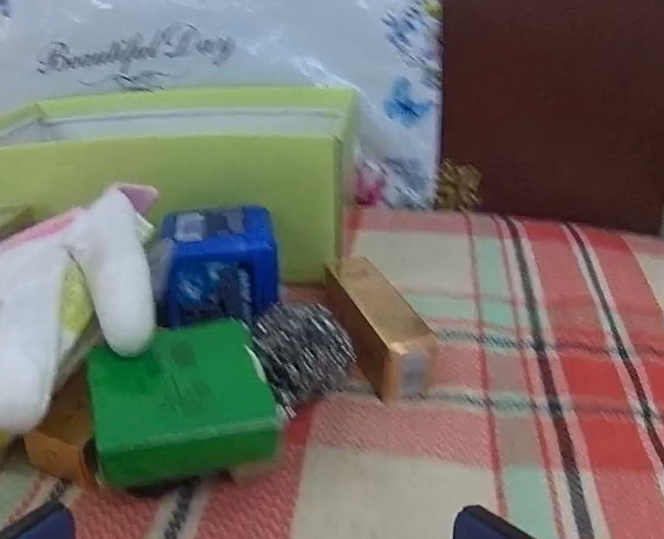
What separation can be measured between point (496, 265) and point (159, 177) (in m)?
0.208

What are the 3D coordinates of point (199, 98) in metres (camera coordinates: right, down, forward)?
(-0.098, -0.134, 0.435)

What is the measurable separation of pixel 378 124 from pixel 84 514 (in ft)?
1.117

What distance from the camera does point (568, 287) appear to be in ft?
1.128

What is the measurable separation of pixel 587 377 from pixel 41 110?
451mm

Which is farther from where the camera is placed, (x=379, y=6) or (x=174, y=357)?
(x=379, y=6)

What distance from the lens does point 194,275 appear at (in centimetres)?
26.4

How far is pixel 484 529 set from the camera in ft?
0.356

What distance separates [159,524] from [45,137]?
0.381m

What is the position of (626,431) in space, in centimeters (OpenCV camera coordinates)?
(13.2, 6.5, 23.1)

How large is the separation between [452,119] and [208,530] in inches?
13.48

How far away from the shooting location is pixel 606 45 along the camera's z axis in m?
0.389

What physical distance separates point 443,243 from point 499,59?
148 mm

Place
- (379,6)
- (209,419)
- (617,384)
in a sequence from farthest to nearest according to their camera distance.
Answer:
(379,6) → (617,384) → (209,419)

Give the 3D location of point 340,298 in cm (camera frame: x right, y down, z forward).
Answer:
(0.4, 1.4, 29.2)

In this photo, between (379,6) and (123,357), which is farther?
(379,6)

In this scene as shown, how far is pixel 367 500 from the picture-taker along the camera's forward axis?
200 mm

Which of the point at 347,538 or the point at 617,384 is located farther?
the point at 617,384

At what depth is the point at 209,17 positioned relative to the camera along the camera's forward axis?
1.369ft

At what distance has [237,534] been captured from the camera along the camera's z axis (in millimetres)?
185

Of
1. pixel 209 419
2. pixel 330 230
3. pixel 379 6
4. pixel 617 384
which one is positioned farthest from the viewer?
pixel 379 6

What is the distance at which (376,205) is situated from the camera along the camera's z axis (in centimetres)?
45.6

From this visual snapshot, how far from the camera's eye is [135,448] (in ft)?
0.561
